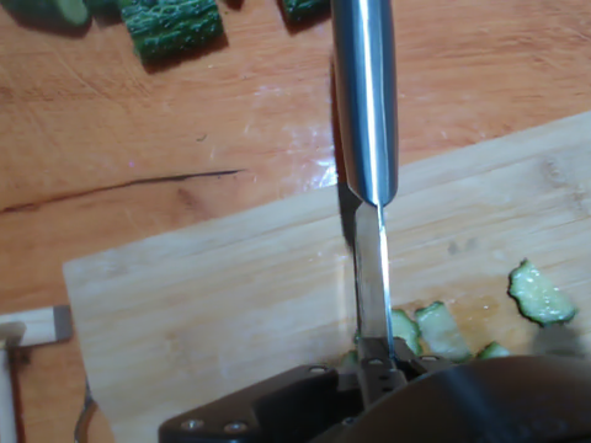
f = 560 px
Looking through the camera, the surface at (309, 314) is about 30.1 centimetres away.
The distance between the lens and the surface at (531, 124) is 32.1 centimetres.
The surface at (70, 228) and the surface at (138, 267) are 5.7 centimetres apart.
